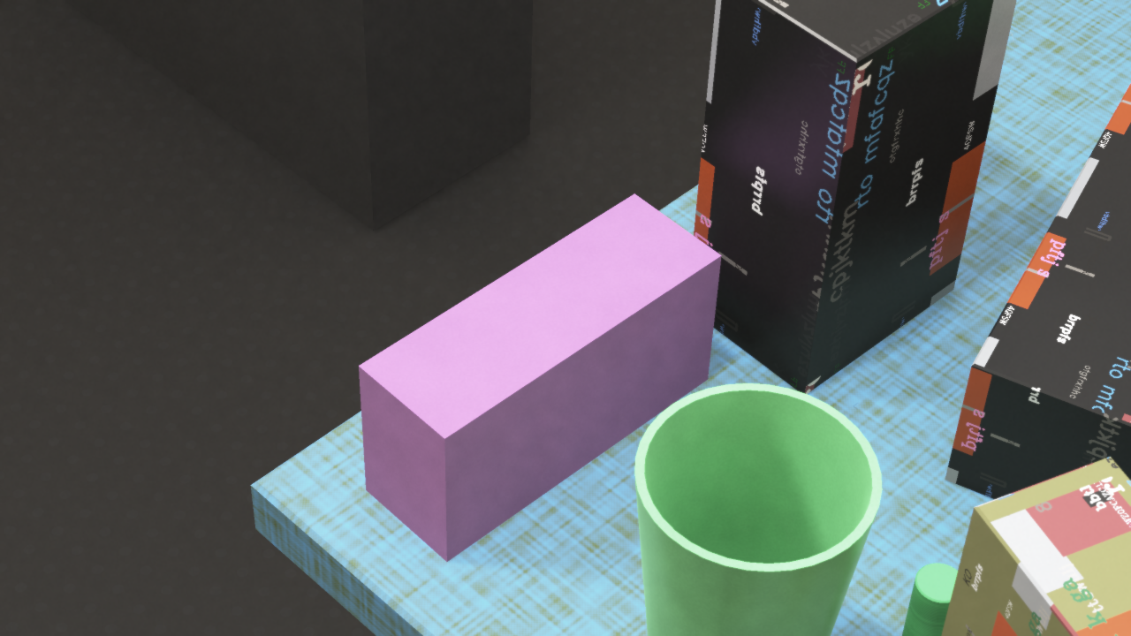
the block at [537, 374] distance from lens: 0.76 meters
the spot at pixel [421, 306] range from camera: 1.98 meters
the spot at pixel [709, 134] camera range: 0.81 meters
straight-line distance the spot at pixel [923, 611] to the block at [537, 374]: 0.16 meters
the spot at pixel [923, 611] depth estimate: 0.72 meters
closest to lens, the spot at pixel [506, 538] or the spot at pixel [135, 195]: The spot at pixel [506, 538]
